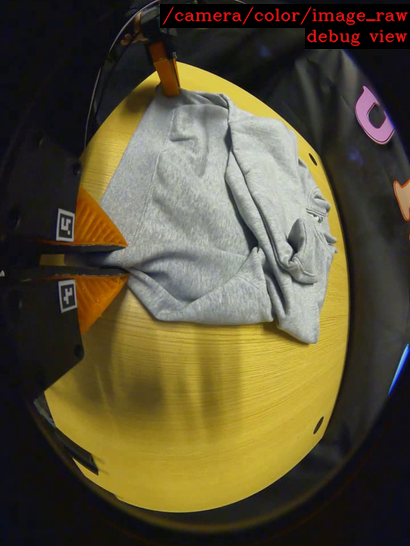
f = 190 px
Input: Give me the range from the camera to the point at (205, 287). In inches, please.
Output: About 6.9 inches.
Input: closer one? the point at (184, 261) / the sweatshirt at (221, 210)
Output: The point at (184, 261).
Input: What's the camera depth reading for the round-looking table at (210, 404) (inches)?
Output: About 6.7 inches.
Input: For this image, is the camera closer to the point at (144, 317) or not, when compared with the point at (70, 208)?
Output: No.
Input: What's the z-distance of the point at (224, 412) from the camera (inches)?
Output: About 6.8 inches.
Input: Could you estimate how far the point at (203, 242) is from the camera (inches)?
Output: About 7.2 inches.
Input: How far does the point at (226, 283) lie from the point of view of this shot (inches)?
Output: About 7.1 inches.
